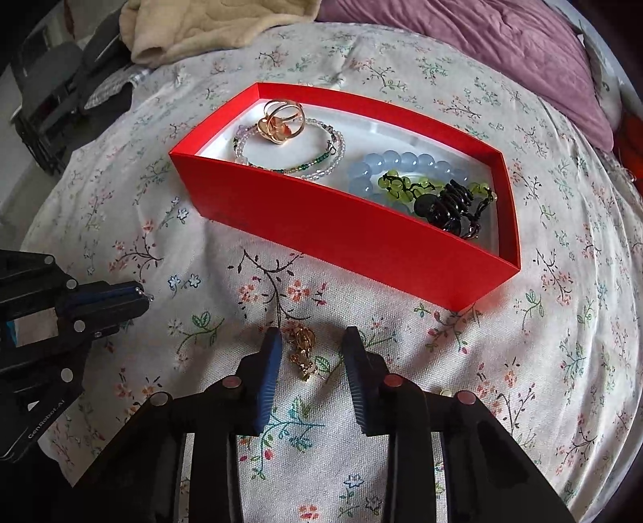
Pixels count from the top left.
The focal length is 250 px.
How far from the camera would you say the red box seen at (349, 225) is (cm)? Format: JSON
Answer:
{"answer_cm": 10.3}
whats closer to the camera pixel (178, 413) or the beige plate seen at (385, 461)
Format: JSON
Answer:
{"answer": null}
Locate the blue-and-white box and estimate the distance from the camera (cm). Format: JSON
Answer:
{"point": null, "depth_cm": null}
